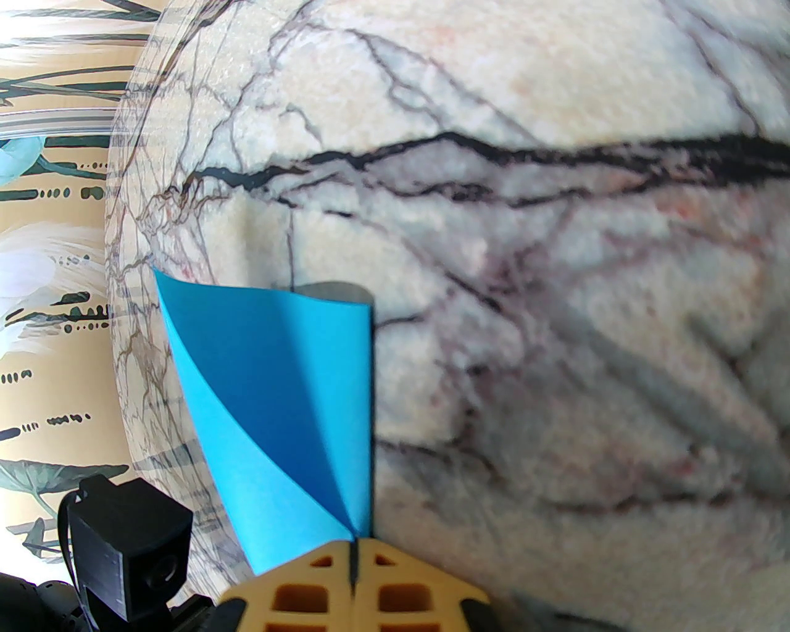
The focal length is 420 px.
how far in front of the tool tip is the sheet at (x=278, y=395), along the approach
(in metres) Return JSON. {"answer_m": 0.02}
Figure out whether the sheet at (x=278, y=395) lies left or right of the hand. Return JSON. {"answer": "left"}
